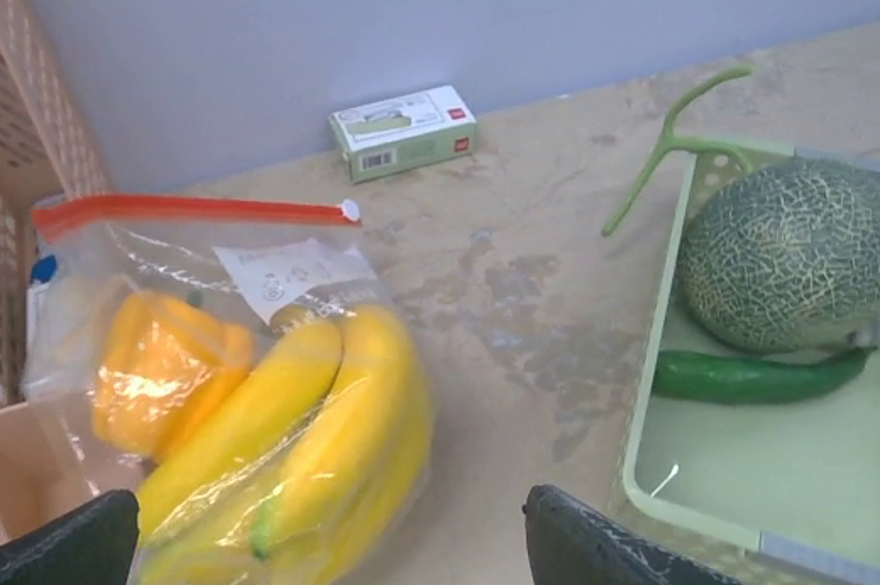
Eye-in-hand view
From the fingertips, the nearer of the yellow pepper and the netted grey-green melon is the yellow pepper.
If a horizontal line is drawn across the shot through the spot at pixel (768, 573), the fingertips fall above it.
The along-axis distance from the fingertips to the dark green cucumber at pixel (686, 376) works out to 20.3 cm.
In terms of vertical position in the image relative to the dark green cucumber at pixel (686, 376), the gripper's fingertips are further down.
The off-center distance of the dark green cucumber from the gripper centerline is 21.2 cm right.
